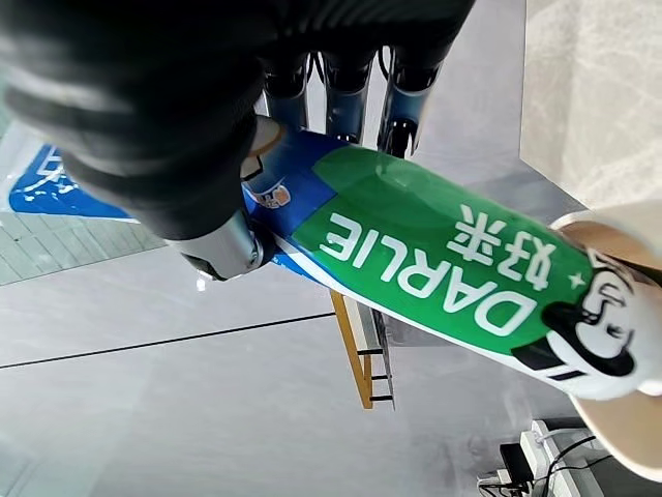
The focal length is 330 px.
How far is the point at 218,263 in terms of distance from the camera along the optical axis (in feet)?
0.306

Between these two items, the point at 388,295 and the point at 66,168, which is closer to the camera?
the point at 66,168

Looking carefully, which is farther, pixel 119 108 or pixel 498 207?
pixel 498 207

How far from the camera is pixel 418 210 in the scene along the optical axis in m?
0.107

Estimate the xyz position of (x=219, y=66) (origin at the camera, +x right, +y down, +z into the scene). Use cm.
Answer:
(-1.4, -2.9, 4.8)

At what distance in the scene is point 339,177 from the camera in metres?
0.111

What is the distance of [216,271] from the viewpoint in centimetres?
9.8

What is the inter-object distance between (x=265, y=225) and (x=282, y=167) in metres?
0.021

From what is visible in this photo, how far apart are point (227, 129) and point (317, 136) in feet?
0.232

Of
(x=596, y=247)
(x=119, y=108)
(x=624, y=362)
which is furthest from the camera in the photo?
(x=596, y=247)

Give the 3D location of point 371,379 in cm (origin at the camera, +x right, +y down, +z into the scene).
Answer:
(8.2, 16.4, 46.7)

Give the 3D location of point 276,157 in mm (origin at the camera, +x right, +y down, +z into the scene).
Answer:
(-14, -38, 116)

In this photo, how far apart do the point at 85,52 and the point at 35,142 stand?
0.424ft

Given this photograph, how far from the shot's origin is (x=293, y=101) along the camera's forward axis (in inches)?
5.04

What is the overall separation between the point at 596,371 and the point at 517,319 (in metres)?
0.023

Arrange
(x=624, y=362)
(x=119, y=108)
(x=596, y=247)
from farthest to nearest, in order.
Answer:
(x=596, y=247), (x=624, y=362), (x=119, y=108)

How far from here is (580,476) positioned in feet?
2.113

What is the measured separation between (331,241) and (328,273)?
14 mm

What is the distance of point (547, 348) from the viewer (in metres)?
0.092

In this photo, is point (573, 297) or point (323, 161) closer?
point (573, 297)

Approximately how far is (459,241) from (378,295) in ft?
0.105

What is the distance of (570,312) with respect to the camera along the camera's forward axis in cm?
9.0

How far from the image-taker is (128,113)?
4.4 centimetres
